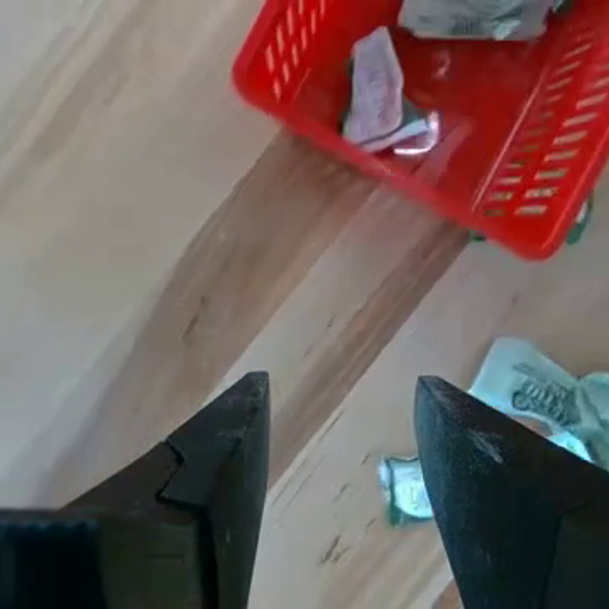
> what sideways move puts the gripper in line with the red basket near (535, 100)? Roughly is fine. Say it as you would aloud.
eight centimetres right
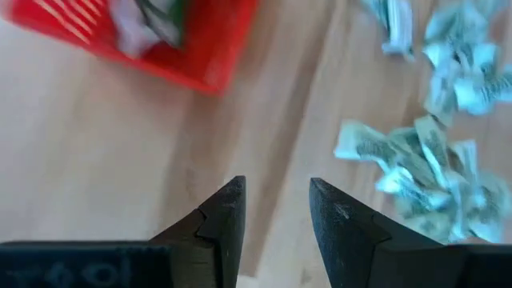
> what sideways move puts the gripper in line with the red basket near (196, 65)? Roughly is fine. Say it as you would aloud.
six centimetres left
